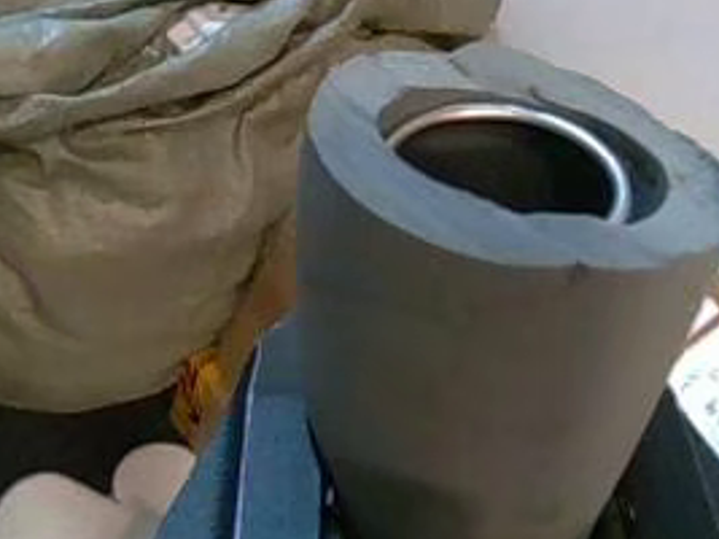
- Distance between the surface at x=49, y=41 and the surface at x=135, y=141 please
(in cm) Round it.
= 9
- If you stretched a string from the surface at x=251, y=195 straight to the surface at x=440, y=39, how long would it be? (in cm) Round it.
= 23
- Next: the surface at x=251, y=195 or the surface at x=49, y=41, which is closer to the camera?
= surface at x=49, y=41
